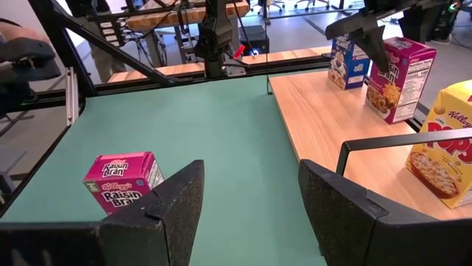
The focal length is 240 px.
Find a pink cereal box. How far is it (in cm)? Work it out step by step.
Position in the image: (123, 176)
Edges: (92, 194), (153, 155)
Apparent size = sqrt((153 - 92)^2 + (194 - 155)^2) = 72 px
True size ≈ 8.4 cm
Depth = focal length * true size / apparent size = 240 * 8.4 / 72 = 28.0 cm
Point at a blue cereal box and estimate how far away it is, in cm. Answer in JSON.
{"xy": [349, 63], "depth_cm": 46.4}
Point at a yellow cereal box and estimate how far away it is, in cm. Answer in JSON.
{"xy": [439, 159], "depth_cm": 27.1}
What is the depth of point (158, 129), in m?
0.534
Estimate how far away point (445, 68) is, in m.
2.210
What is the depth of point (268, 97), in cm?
59.2
